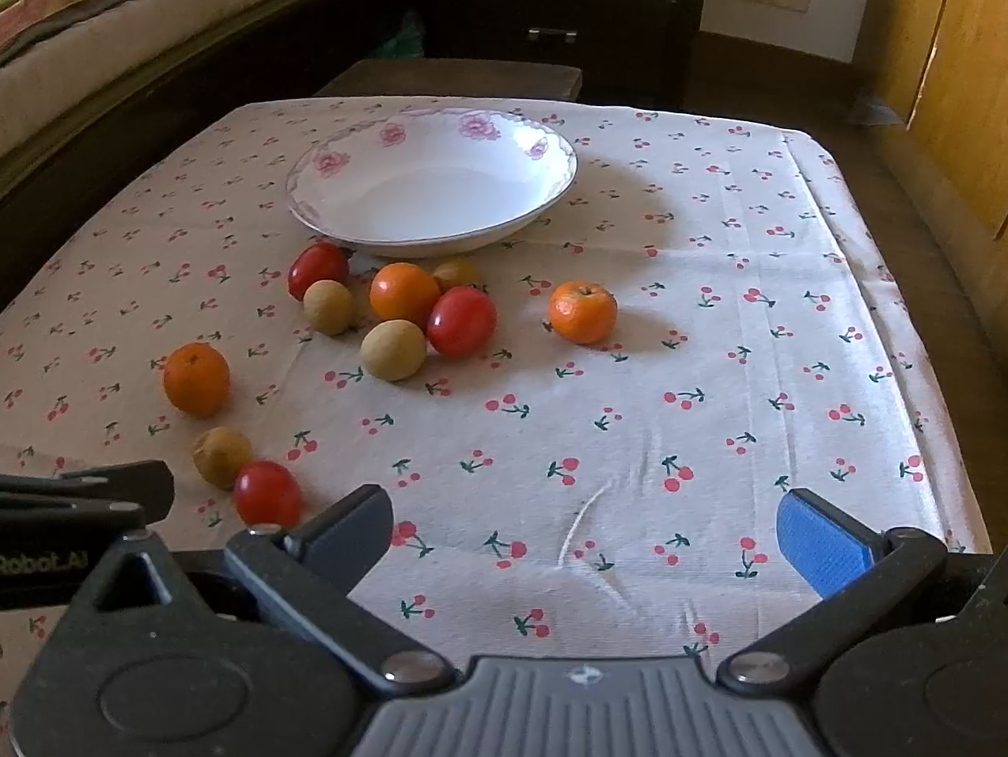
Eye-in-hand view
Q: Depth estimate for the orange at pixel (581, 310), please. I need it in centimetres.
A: It's roughly 27.8 centimetres from the lens.
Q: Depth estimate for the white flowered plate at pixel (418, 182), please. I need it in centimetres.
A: It's roughly 38.1 centimetres from the lens.
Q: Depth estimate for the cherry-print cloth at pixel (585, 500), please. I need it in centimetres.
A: It's roughly 22.8 centimetres from the lens.
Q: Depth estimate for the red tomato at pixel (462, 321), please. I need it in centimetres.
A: It's roughly 26.6 centimetres from the lens.
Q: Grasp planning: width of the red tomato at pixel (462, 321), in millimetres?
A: 30 millimetres wide.
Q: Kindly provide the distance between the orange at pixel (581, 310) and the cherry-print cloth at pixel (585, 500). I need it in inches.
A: 3.6 inches or so.
